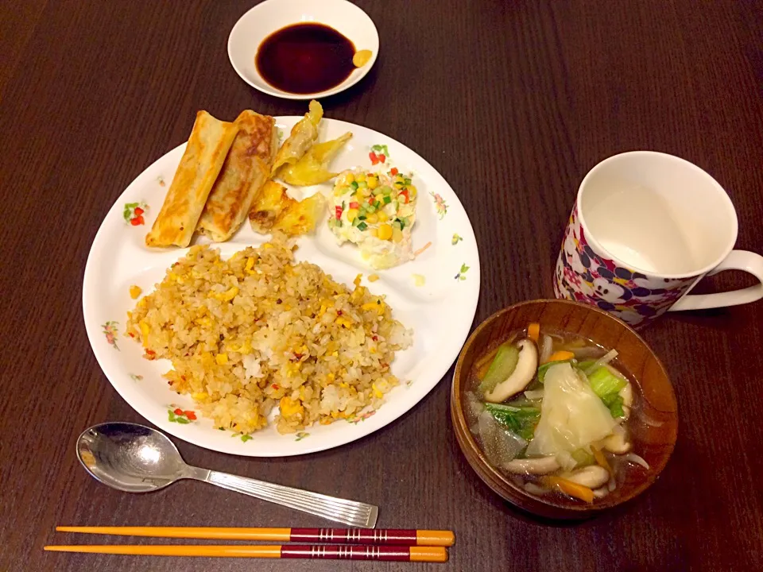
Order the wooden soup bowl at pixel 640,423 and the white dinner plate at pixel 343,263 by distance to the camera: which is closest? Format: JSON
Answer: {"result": "wooden soup bowl"}
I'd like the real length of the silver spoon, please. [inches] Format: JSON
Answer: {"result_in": 7.1}
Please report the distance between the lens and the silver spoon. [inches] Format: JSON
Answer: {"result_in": 15.0}
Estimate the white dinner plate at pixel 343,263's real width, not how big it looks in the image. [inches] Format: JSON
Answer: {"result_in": 10.5}
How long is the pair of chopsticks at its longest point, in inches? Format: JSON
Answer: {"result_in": 8.8}
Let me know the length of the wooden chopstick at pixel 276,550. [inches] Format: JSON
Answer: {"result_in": 8.6}
